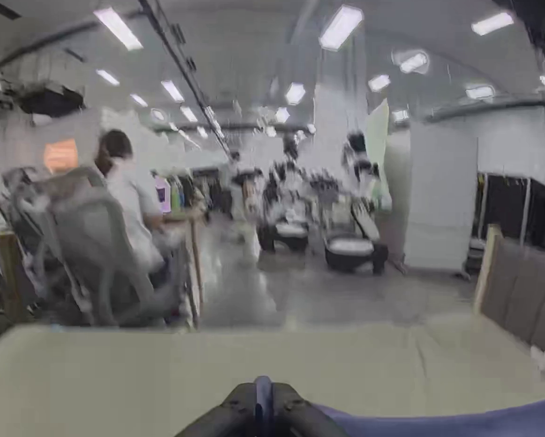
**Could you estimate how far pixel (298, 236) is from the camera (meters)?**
around 3.596 meters

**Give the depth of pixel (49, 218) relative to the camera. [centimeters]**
around 68.1 centimeters

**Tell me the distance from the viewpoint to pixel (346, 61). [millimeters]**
around 5440 millimeters

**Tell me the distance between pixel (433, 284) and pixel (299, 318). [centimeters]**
around 178.2 centimeters

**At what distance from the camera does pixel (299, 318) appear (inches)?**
around 76.9 inches

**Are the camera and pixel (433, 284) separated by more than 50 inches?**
yes

